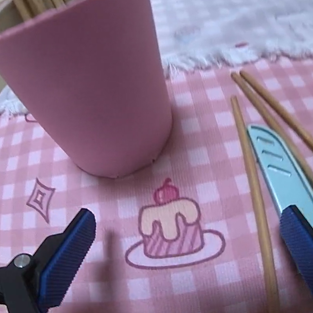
Q: Checking: how far is the surface at (196, 183) from my camera right now?
A: about 5.6 inches
Q: Of the pink cup near (83, 77) and the light-blue knife near (286, 171), which one is farther from the camera?
A: the light-blue knife
Q: Quick sanity check: the surface at (305, 233) more than 6.1 inches out from the camera? True or false?
A: false
Q: I want to know how far the surface at (118, 272) is from the camera.
A: about 4.9 inches
Q: Can you tell how far the surface at (111, 127) is from the camera?
A: about 4.5 inches
Q: Would the surface at (202, 142) be more than 3 inches from the camera in this shot? True or false?
A: true
Q: From where the camera sits, does the surface at (60, 111) lie nearer than the surface at (167, 224)? True or false?
A: true
Q: Not the pixel distance, the real one: how far is the light-blue knife near (286, 171) from the pink cup near (83, 77)?
A: about 4.9 inches
